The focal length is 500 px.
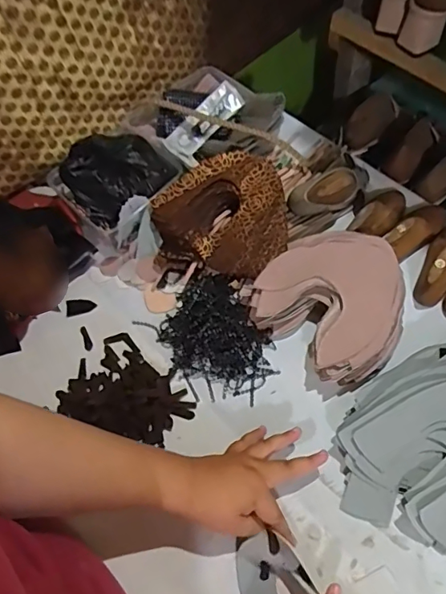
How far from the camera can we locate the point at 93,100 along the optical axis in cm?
86.0

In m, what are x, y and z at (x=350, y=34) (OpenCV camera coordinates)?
(0.204, -0.413, 0.848)

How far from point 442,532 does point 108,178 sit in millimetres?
621

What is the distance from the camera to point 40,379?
0.685 m

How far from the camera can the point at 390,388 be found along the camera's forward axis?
1.936 feet

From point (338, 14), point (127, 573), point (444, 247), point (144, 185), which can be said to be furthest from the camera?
point (338, 14)

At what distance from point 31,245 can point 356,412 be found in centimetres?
53.0

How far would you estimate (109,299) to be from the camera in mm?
745

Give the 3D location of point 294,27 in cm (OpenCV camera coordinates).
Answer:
(15.5, -57.6, 115.2)

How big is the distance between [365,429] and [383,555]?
139mm

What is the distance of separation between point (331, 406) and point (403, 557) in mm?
188

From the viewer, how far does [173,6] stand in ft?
2.824

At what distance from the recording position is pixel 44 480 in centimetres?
40.8

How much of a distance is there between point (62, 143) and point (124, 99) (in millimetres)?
133

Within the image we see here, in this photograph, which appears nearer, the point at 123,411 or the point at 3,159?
the point at 123,411

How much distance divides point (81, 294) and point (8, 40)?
1.162 ft

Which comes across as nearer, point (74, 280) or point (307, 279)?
point (307, 279)

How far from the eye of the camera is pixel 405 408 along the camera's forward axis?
1.868ft

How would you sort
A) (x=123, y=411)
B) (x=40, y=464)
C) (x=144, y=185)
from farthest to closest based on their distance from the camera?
(x=144, y=185)
(x=123, y=411)
(x=40, y=464)

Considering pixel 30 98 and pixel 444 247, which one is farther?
pixel 30 98

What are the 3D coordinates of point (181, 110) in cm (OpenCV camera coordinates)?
(-6.8, -30.1, 85.8)

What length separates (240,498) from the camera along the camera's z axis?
0.504 m

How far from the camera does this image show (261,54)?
1.149 meters
